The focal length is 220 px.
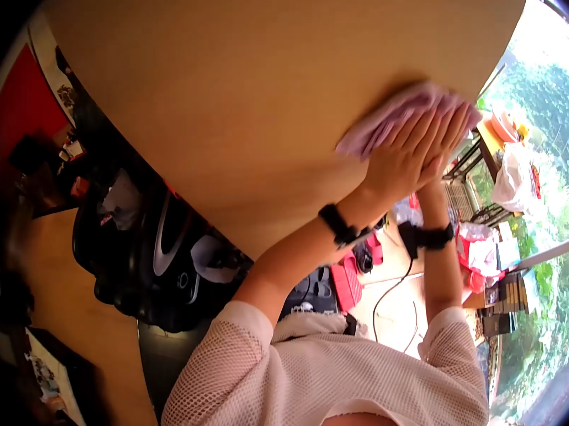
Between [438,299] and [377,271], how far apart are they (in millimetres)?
1149

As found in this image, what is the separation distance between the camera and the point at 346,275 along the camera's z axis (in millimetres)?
1322

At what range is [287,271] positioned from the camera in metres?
0.30

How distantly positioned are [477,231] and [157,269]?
1.95m

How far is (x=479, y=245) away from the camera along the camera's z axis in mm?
929

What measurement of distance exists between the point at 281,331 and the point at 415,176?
0.40 metres

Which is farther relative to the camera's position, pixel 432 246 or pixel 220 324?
pixel 432 246

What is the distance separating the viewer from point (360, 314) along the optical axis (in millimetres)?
1289

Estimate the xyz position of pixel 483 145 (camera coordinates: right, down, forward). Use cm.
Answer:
(124.1, -43.5, 89.8)

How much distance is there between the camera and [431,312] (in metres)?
0.29

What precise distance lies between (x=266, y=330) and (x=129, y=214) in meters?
0.99

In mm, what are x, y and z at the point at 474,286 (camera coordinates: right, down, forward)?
(1211, 481, 944)

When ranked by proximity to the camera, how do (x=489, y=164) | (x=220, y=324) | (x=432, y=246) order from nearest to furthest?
(x=220, y=324)
(x=432, y=246)
(x=489, y=164)

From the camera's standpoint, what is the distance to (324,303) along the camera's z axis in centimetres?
128.7

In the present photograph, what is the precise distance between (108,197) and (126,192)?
10.6cm

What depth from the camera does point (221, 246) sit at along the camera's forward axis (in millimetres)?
1393

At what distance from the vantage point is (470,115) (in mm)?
186

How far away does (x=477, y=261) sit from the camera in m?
0.96

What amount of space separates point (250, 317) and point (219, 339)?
0.05 metres

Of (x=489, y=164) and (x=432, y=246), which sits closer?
(x=432, y=246)

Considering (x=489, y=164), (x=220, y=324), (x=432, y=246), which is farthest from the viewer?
(x=489, y=164)

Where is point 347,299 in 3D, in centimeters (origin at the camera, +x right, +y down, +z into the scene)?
(39.6, 56.1, 129.0)
